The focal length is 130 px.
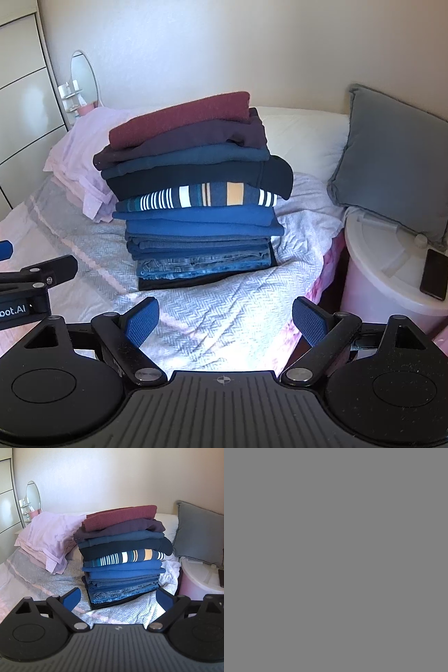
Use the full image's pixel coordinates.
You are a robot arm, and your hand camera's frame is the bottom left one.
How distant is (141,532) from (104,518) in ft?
0.451

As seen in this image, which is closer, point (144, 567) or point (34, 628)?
point (34, 628)

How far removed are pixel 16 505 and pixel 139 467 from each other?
1942mm

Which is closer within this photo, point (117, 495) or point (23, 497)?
point (117, 495)

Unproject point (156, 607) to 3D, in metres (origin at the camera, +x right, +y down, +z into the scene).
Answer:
(0.182, 0.200, 0.483)

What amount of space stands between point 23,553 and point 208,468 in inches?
62.57

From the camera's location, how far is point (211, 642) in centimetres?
3.5

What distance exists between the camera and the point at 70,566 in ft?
2.512

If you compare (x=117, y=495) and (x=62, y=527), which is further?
(x=117, y=495)

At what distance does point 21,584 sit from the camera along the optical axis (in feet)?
2.428

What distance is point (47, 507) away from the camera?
1.381m

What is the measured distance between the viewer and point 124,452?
765mm

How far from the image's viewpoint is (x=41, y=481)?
47.22 inches

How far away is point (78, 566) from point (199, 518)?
83.5 centimetres

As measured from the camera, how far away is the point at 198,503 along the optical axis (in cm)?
70.5

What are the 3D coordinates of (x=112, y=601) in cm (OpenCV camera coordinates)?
(0.1, 19.1, 57.6)

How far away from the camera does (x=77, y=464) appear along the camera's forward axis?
3.132ft
